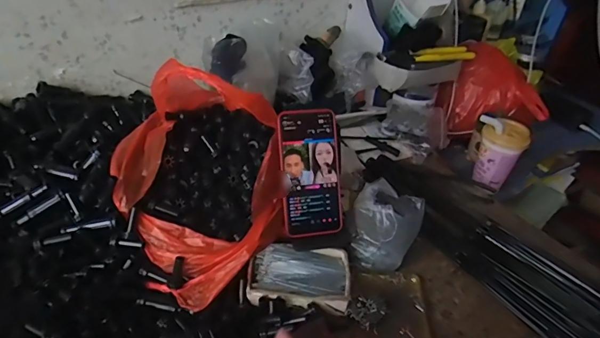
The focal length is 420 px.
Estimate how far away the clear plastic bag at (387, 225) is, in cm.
60.1
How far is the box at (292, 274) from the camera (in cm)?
53.7
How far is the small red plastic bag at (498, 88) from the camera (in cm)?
90.4
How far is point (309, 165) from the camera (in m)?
0.54
